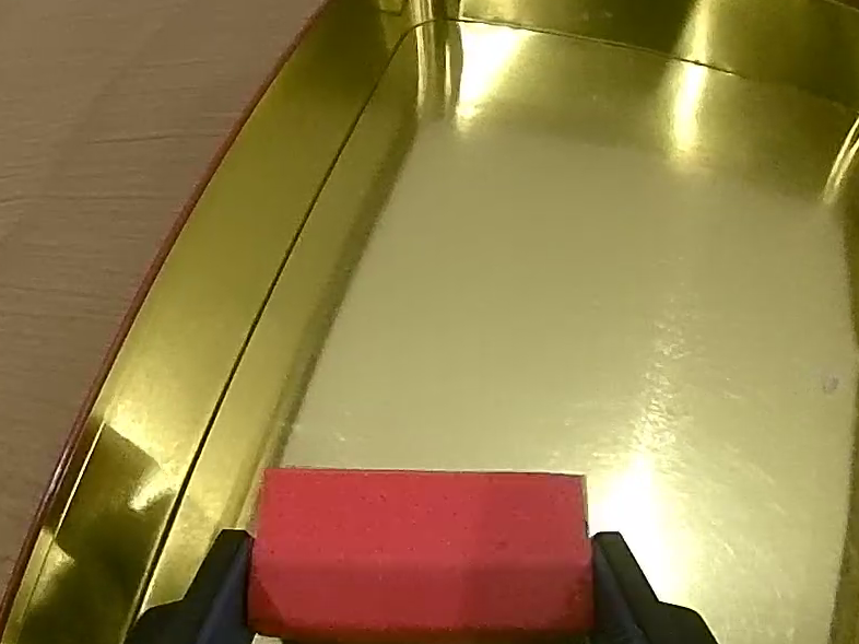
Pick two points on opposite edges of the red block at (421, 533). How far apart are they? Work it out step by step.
Actual span ~ 2.9 cm
Endpoints: (420, 642), (423, 471)
Span in pixels = sqrt((423 - 420)**2 + (642 - 471)**2) = 171 px
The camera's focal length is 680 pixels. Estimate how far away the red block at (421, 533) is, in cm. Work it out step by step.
Depth = focal length * actual span / span in pixels = 680 * 2.9 / 171 = 11.5 cm
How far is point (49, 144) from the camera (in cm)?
21.5
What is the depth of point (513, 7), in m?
0.191
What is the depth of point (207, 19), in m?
0.237
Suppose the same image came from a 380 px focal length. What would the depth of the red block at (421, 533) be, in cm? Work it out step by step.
Depth = focal length * actual span / span in pixels = 380 * 2.9 / 171 = 6.4 cm
